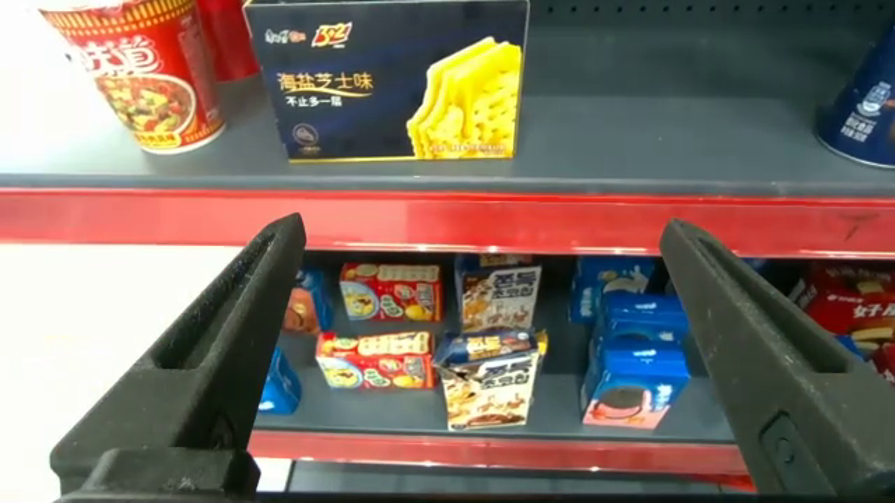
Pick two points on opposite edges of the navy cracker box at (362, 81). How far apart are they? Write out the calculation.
Physical size: about 15.8 cm
Edge pixels: (265, 81), (520, 81)
Apparent size = 520 - 265 = 255 px
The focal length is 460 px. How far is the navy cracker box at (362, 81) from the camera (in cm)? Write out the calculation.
Depth = focal length * physical size / apparent size = 460 * 15.8 / 255 = 28.5 cm
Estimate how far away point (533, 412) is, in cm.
61.1
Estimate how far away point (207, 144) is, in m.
0.35
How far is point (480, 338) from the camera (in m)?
0.51
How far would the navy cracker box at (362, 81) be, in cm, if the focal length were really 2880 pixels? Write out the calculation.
Depth = focal length * physical size / apparent size = 2880 * 15.8 / 255 = 178.4 cm
